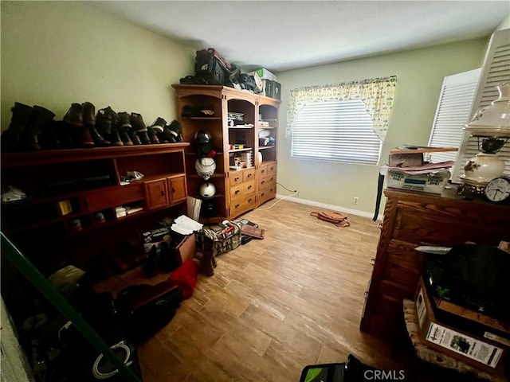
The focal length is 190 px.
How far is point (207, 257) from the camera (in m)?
1.822
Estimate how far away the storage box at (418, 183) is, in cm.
101.3
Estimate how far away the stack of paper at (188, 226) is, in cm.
210.2
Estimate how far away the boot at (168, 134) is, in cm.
201.6
